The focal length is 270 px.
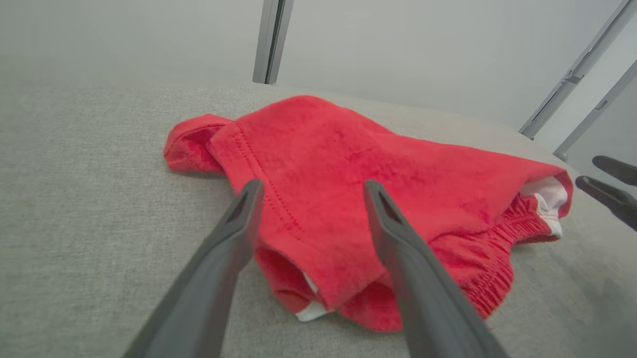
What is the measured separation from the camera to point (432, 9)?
649 mm

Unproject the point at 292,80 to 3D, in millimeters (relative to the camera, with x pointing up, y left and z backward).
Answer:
(264, 70, -695)

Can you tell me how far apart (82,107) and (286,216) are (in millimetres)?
220

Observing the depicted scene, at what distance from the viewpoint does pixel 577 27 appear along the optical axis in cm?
76.6

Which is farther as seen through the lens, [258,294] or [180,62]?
[180,62]

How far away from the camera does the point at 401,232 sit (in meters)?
0.08

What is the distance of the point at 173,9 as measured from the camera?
1.682 ft

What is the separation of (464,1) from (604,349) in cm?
77.3

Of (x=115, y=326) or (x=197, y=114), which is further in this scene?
(x=197, y=114)

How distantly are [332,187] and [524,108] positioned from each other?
1129 millimetres

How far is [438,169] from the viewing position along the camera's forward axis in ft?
0.61

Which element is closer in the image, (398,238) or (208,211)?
(398,238)

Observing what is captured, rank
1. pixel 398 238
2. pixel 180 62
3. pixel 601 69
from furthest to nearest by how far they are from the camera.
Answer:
pixel 601 69 → pixel 180 62 → pixel 398 238

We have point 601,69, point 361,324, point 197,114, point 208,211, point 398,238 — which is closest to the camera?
point 398,238

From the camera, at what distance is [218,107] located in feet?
0.90

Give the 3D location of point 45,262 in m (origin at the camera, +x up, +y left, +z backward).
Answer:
(-0.041, 0.135, -0.127)

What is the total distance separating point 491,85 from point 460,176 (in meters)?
0.87

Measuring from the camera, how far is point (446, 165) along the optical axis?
7.37 inches

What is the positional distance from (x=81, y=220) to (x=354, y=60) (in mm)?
689

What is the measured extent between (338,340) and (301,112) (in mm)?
135

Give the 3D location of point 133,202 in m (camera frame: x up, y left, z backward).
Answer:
(-0.015, 0.115, -0.164)

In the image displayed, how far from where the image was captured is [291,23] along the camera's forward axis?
23.74 inches

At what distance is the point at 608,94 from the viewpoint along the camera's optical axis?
85.0cm
